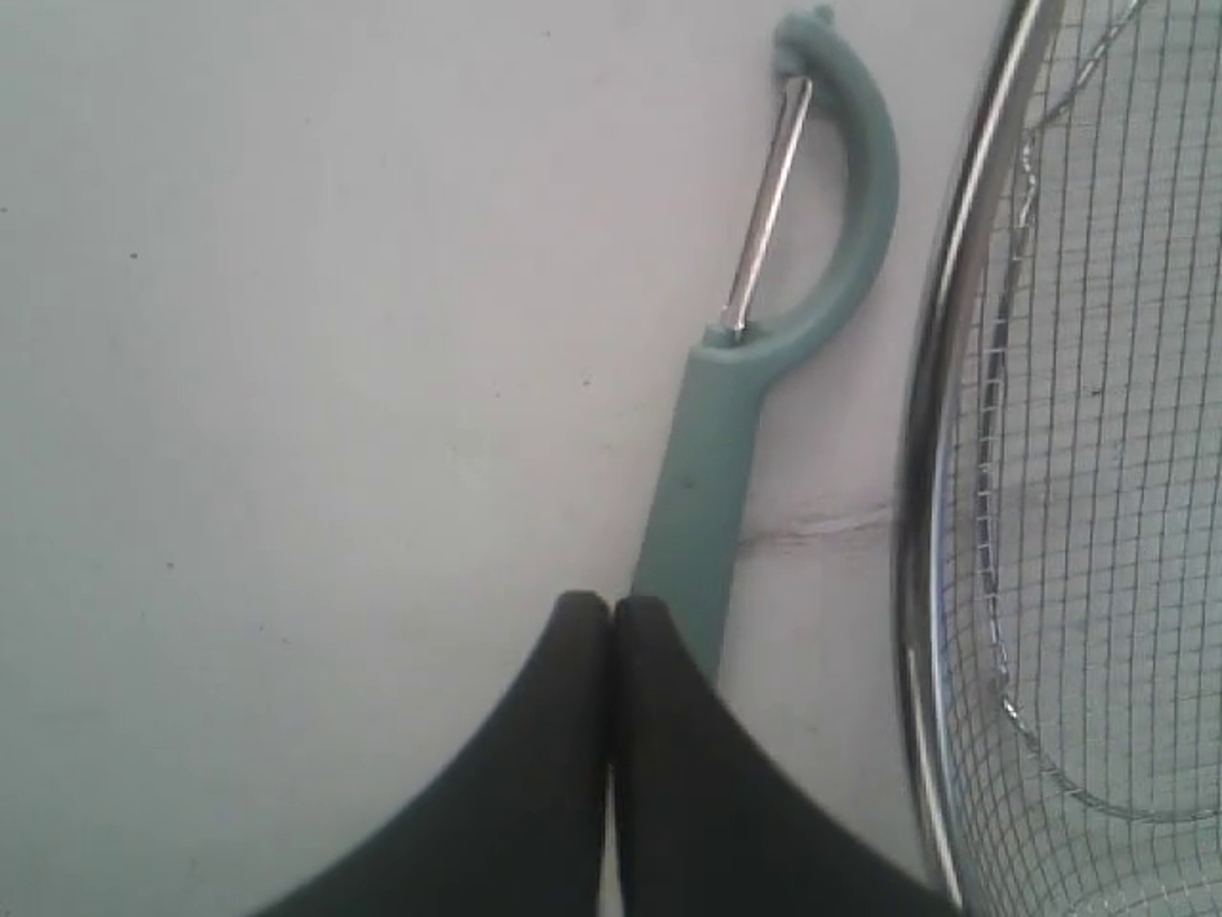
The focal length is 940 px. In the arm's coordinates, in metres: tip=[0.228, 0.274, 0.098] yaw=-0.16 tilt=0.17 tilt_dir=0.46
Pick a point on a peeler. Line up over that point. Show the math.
Peeler: pixel (705, 480)
Spot straight below the gripper: (553, 466)
Gap right in the image ≈ 0.030 m
Gap up in the image ≈ 0.002 m
Image right, in the arm's axes = (cos(yaw), sin(yaw)) = (cos(-0.16), sin(-0.16)) = (0.987, -0.159)
Image up, in the arm's axes = (-sin(yaw), cos(yaw)) = (0.159, 0.987)
Move = gap right × image right + gap up × image up = 0.030 × (0.987, -0.159) + 0.002 × (0.159, 0.987) = (0.030, -0.003) m
Goal = tip + move = (0.228, 0.274) + (0.030, -0.003) = (0.258, 0.271) m
Distance to move = √(0.030² + (-0.003)²) = 0.030 m
Lined up before moving (within 0.02 m)? 0.030 ≥ 0.02, so no
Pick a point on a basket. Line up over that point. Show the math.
Basket: pixel (915, 575)
Spot straight below the gripper: (553, 466)
Gap right in the image ≈ 0.054 m
Gap up in the image ≈ 0.000 m
Image right, in the arm's axes = (cos(yaw), sin(yaw)) = (cos(-0.16), sin(-0.16)) = (0.987, -0.159)
Image up, in the arm's axes = (-sin(yaw), cos(yaw)) = (0.159, 0.987)
Move = gap right × image right + gap up × image up = 0.054 × (0.987, -0.159) + 0.000 × (0.159, 0.987) = (0.053, -0.009) m
Goal = tip + move = (0.228, 0.274) + (0.053, -0.009) = (0.281, 0.265) m
Distance to move = √(0.053² + (-0.009)²) = 0.054 m
Lined up before moving (within 0.02 m)? 0.054 ≥ 0.02, so no
